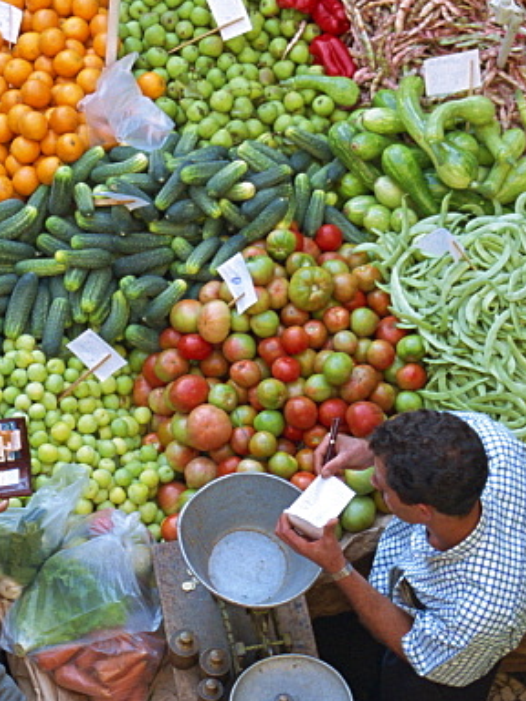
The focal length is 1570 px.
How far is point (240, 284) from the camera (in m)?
4.066
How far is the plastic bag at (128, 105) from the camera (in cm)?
439.8
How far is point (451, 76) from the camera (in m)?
4.371
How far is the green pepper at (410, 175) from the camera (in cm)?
425.8
